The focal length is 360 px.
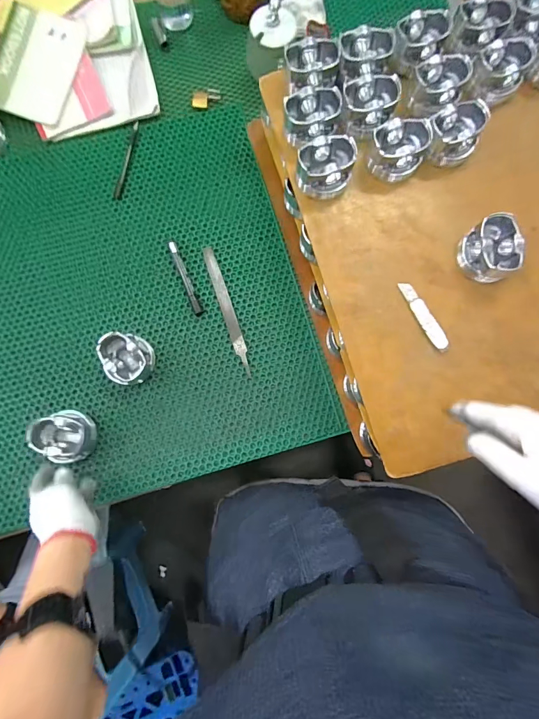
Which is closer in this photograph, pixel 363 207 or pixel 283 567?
pixel 283 567

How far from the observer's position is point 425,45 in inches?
20.70

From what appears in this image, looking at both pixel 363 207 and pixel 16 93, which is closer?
pixel 363 207

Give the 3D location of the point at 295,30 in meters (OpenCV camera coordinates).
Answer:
(0.044, -0.558, 0.607)

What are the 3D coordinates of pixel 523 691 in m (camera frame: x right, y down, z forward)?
(0.107, 0.140, 0.150)

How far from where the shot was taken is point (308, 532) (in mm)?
362

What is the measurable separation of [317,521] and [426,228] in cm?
43.7

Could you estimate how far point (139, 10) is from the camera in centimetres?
69.7

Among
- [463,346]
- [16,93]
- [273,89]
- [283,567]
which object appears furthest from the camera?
[16,93]

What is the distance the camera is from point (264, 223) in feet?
2.104

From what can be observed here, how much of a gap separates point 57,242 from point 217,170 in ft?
1.028

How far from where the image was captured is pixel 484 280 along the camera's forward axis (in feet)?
1.697

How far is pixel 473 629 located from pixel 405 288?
1.343ft

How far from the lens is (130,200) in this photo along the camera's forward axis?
0.643 meters

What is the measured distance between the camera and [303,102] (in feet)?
1.704

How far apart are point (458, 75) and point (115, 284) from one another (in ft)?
2.050

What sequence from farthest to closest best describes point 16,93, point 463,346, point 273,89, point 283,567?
point 16,93 > point 273,89 > point 463,346 > point 283,567

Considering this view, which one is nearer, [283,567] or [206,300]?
[283,567]

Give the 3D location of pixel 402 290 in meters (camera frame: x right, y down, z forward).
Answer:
(0.190, -0.098, 0.511)

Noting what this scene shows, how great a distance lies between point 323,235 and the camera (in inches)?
20.62

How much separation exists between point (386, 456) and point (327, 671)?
0.335 m

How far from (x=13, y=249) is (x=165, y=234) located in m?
0.268

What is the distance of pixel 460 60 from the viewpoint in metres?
0.512
